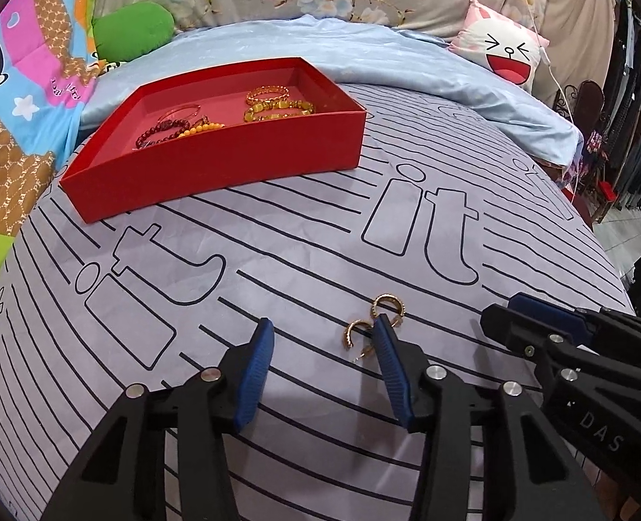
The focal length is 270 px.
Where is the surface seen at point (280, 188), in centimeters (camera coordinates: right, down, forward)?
(-2.9, -5.2, 18.8)

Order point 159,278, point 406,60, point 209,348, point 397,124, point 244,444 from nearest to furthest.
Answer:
point 244,444
point 209,348
point 159,278
point 397,124
point 406,60

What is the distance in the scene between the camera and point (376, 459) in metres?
0.093

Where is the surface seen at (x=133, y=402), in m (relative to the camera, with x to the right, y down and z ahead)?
(-0.057, 0.044, 0.059)

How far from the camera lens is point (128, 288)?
5.26 inches

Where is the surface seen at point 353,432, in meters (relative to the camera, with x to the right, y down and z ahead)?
(0.014, 0.076, 0.101)

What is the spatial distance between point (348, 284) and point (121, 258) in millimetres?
150

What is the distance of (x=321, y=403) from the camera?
108 millimetres

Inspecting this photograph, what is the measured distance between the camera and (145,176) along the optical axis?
0.153m

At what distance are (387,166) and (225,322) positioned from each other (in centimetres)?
17.5

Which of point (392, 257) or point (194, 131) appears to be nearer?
point (392, 257)

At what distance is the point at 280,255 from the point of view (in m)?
0.154

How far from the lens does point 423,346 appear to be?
0.125 m

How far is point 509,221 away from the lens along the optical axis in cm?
18.3

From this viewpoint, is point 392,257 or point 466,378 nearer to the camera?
point 466,378

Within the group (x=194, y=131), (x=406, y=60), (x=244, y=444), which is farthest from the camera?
(x=406, y=60)

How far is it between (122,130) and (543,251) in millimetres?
442

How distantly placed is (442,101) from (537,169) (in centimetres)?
19.2

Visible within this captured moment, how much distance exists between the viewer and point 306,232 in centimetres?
16.4

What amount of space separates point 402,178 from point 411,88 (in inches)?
10.90

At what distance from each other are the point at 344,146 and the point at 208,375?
169 millimetres

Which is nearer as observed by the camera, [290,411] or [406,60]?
[290,411]

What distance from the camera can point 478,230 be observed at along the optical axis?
174 mm
